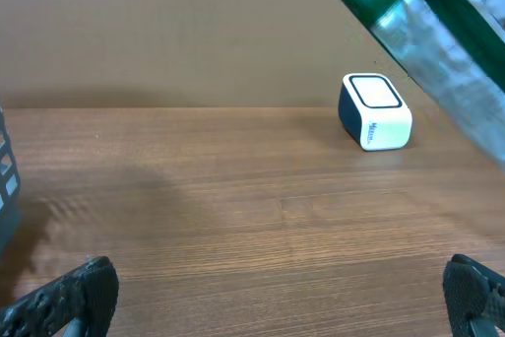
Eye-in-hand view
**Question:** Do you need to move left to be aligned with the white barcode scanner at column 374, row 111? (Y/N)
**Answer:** N

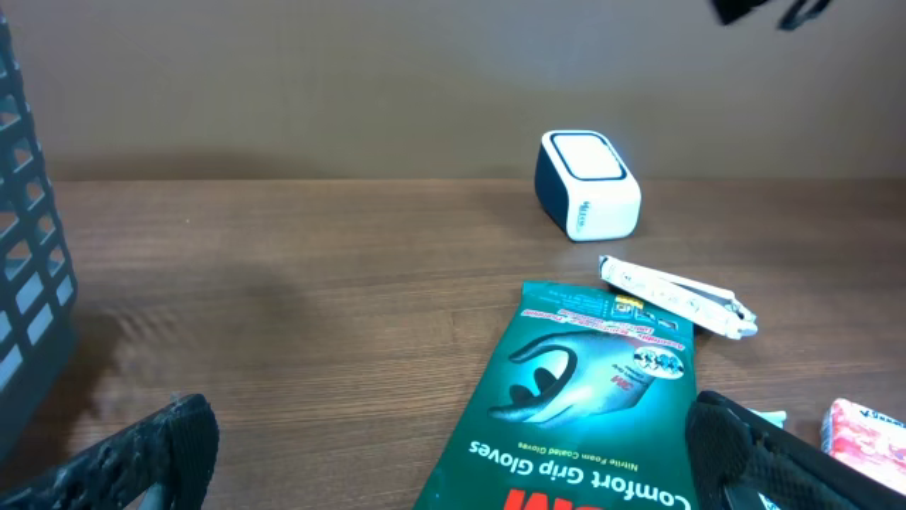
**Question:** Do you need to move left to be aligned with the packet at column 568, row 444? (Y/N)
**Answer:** N

